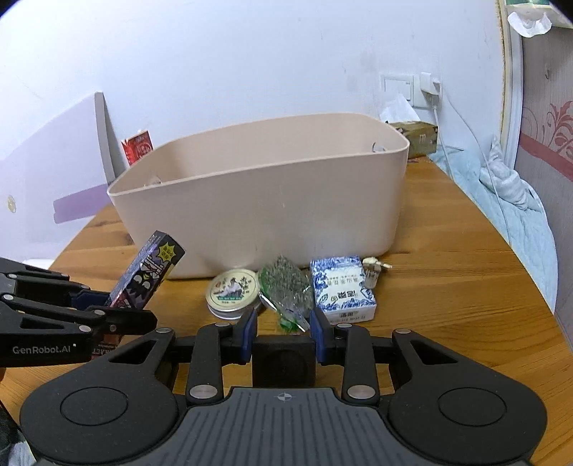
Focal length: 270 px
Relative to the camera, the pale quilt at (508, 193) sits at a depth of 424 millimeters.
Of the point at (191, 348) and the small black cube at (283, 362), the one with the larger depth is the small black cube at (283, 362).
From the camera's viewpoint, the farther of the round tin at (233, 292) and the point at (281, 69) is the point at (281, 69).
